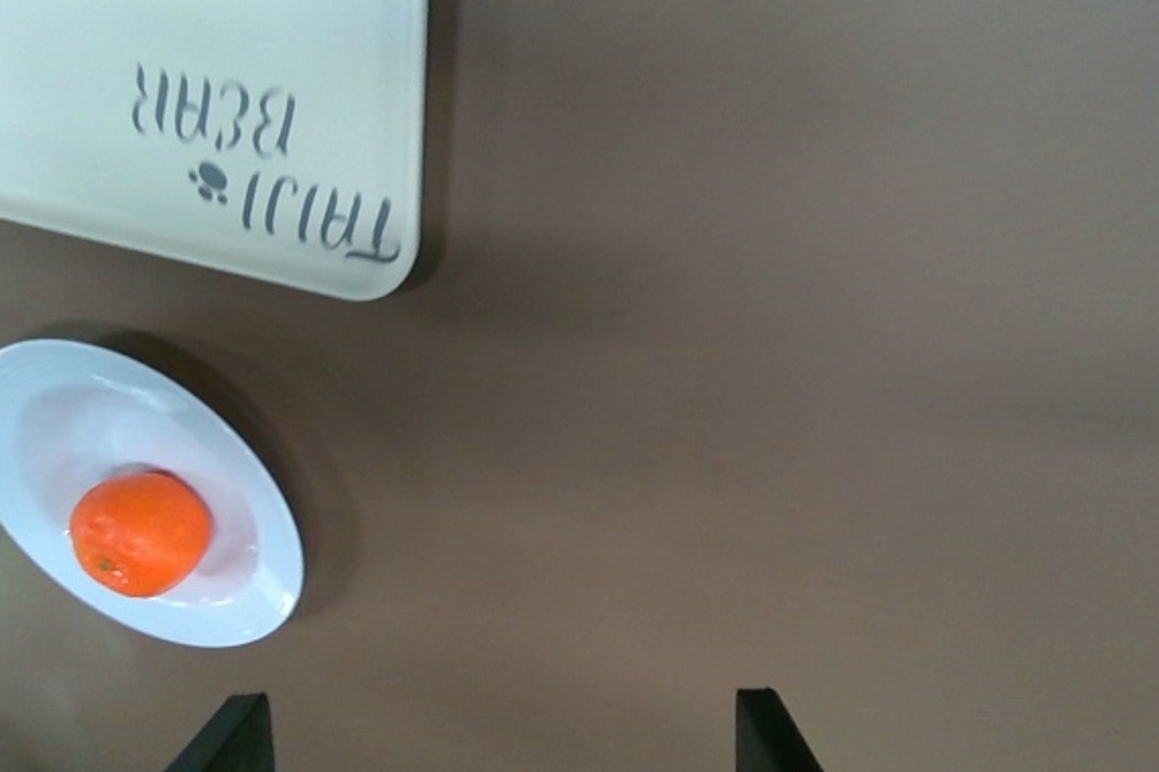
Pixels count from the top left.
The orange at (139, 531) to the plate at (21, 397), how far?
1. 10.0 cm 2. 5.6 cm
1
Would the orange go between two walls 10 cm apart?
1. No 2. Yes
2
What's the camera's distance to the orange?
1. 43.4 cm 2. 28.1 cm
1
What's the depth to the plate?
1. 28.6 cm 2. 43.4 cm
2
